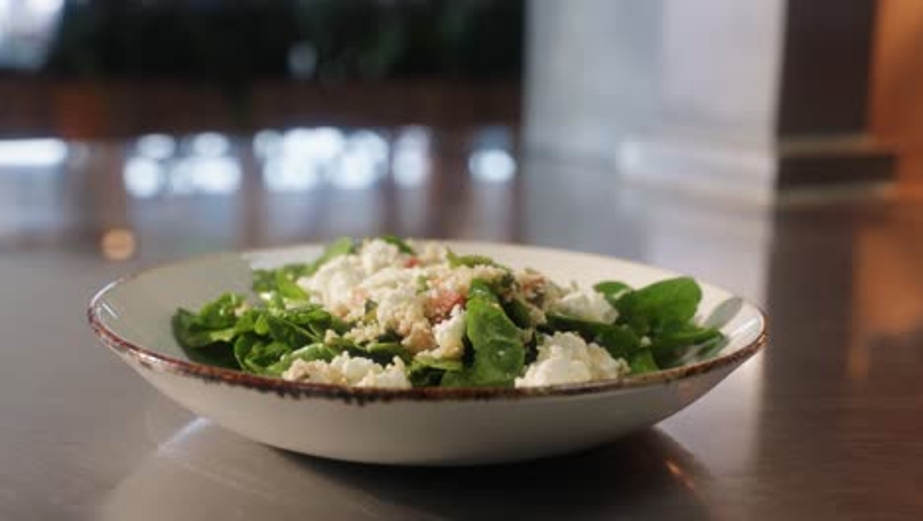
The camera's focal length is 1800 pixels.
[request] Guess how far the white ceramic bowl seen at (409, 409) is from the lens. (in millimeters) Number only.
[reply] 604
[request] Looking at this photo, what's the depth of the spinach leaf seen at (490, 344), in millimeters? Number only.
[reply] 654
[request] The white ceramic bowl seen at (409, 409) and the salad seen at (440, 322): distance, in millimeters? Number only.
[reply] 83
